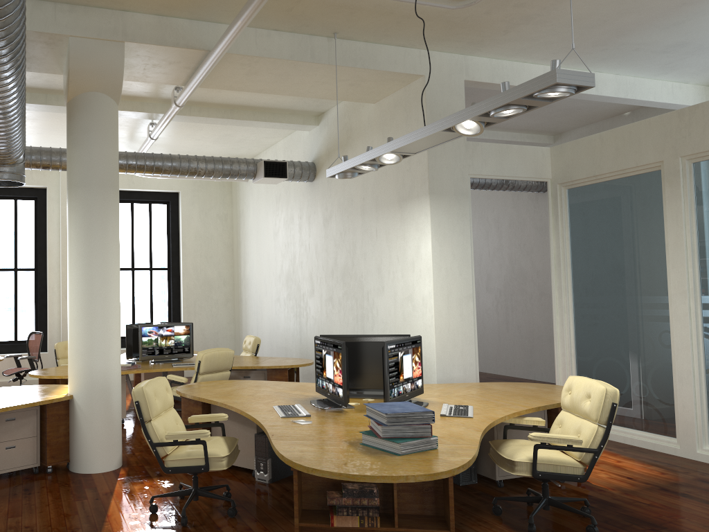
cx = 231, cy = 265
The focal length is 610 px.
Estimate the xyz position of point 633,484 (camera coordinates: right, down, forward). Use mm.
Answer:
(3404, 1853, 5208)

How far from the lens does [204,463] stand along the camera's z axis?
449 cm

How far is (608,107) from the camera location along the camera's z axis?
30.7ft

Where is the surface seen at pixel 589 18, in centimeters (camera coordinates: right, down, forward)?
(367, -254, 630)

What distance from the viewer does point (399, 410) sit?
143 inches

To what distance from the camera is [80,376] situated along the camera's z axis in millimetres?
5933

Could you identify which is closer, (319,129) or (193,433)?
(193,433)

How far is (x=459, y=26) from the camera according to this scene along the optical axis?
6.43 meters

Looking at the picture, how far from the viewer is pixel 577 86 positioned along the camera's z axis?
3765mm

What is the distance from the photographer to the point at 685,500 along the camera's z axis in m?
4.79

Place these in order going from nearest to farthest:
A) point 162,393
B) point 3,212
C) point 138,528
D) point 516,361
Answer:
1. point 138,528
2. point 162,393
3. point 516,361
4. point 3,212

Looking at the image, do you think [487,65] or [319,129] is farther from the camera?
[319,129]

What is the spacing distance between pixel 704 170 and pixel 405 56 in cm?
314

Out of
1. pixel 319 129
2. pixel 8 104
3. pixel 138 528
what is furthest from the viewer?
pixel 319 129

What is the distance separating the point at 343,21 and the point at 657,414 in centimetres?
518

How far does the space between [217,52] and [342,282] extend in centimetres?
407

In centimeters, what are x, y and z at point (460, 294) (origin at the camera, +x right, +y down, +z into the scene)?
(261, 32, 699)

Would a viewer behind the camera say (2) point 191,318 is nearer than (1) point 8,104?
No

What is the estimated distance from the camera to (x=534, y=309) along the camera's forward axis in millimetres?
11471

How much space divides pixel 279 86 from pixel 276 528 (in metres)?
4.95

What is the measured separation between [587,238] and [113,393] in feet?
18.4

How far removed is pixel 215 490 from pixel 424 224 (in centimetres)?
379

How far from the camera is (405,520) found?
3465 millimetres
